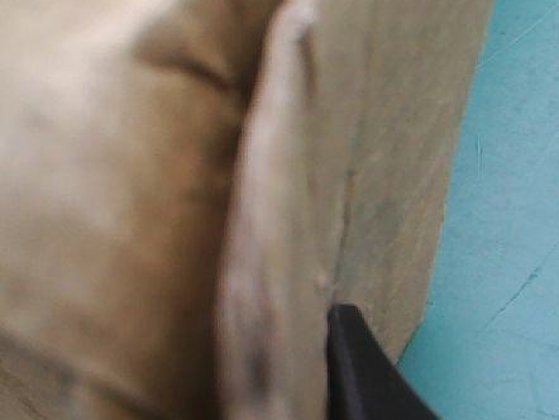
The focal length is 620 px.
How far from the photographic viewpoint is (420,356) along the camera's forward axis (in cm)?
20.7

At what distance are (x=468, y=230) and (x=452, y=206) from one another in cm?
1.1

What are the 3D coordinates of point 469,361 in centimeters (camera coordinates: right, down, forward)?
(6.2, 4.9, 20.3)

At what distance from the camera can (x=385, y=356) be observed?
9.9cm

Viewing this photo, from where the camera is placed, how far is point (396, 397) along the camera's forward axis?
0.087m

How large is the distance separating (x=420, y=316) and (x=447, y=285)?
0.015 m

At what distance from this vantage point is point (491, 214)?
0.719ft

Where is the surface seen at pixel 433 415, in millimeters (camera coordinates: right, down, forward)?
(20, 27, 83)

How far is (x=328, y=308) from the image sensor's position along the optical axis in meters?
0.110

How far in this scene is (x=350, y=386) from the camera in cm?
8.9

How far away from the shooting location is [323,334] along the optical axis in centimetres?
9.9

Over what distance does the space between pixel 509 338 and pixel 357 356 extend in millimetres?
123

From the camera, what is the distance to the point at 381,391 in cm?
8.8

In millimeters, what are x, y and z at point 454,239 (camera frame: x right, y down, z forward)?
(62, 10, 219)

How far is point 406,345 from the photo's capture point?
0.678ft
